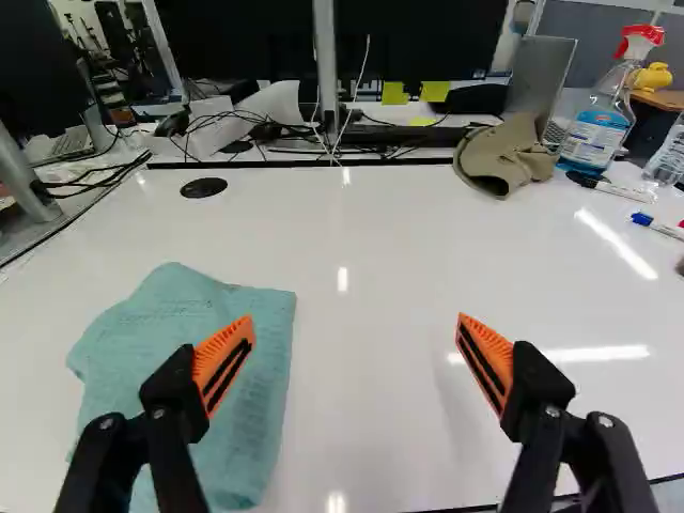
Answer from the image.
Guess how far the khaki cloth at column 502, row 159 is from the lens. I'd say 0.545m.
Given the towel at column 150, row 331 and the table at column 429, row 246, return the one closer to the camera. The towel, by the look of it.
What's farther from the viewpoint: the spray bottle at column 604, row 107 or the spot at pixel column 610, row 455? The spray bottle at column 604, row 107 lies farther out.
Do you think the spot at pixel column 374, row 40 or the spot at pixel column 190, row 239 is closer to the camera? Looks like the spot at pixel column 190, row 239.
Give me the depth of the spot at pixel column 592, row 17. 1.431m.
